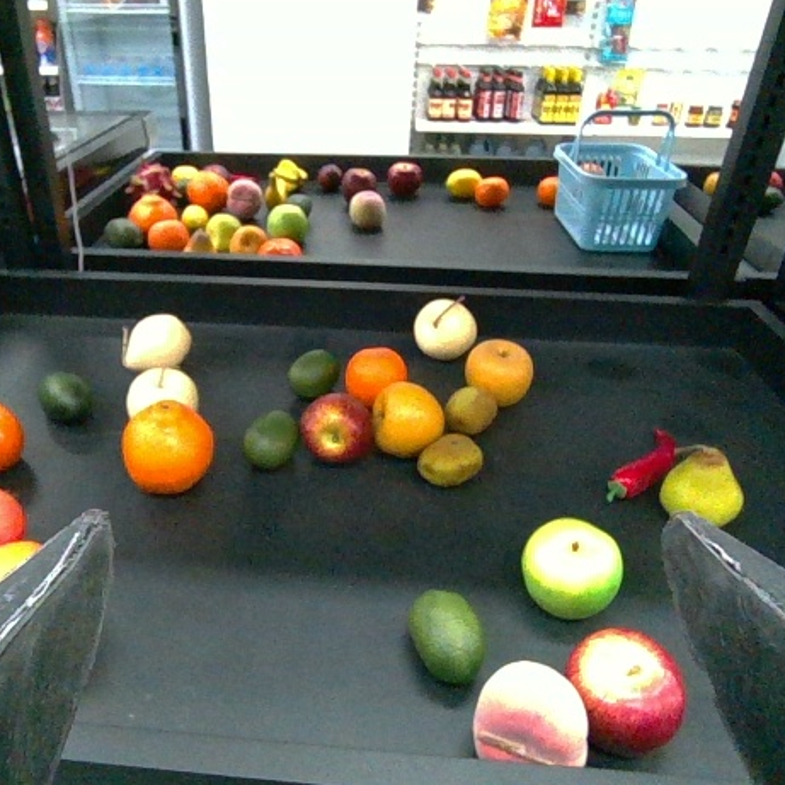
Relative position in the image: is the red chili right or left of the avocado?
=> right
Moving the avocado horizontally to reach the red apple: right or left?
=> right
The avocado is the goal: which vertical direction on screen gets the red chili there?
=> down
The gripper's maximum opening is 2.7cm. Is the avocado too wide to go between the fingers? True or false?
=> true
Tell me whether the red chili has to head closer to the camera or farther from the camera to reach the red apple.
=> closer
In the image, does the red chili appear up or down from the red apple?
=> up
